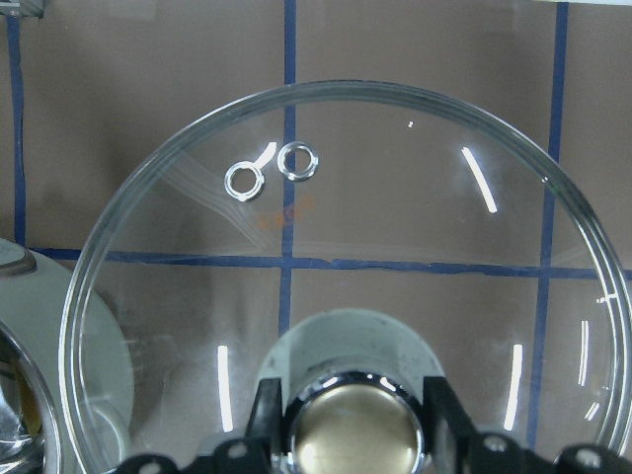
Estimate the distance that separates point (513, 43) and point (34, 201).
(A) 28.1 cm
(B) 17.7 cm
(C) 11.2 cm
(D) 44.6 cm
D

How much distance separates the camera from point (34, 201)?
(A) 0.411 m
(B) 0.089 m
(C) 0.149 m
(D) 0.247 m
A

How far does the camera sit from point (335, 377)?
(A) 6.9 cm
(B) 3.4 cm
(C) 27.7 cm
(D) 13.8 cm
D

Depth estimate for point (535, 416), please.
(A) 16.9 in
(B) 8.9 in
A

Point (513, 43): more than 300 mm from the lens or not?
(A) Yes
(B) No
A

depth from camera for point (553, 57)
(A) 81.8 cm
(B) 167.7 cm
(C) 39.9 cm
C

